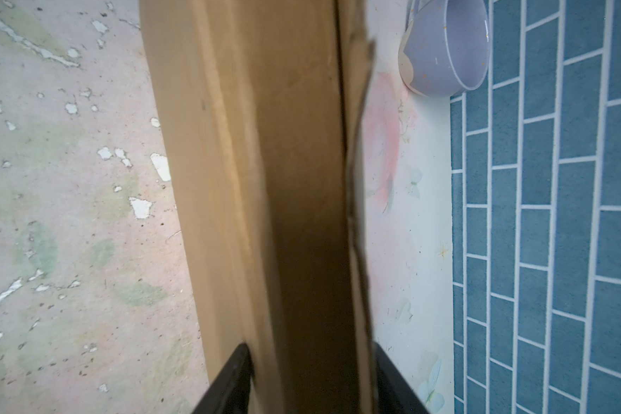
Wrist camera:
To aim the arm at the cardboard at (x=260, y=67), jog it 10 mm to the left and 92 mm up.
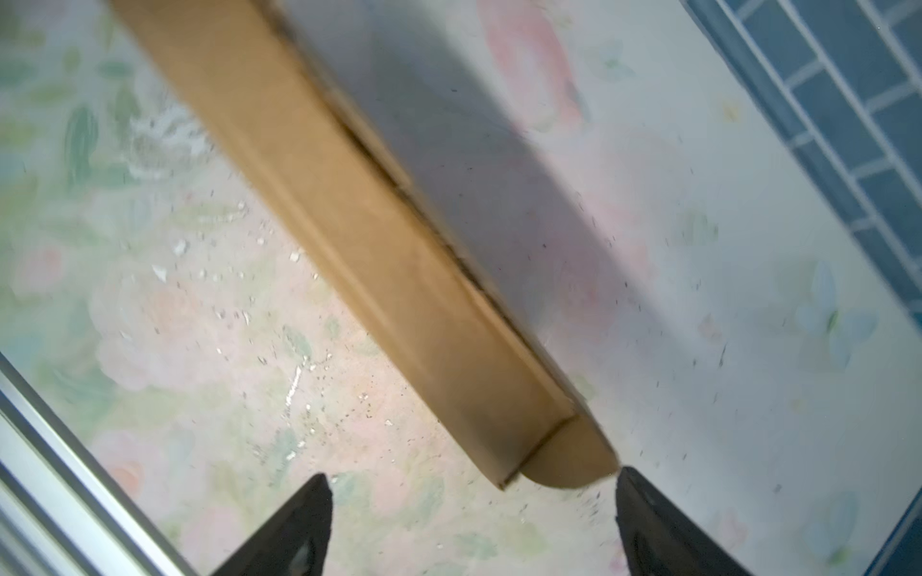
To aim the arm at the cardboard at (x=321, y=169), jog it 56 mm to the left and 74 mm up.
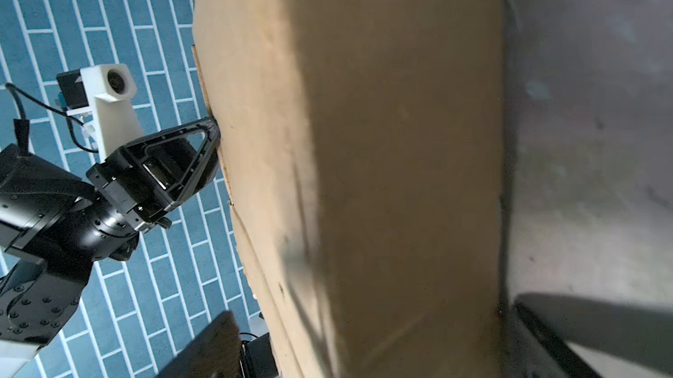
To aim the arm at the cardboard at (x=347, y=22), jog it 3 mm to the left and 82 mm up.
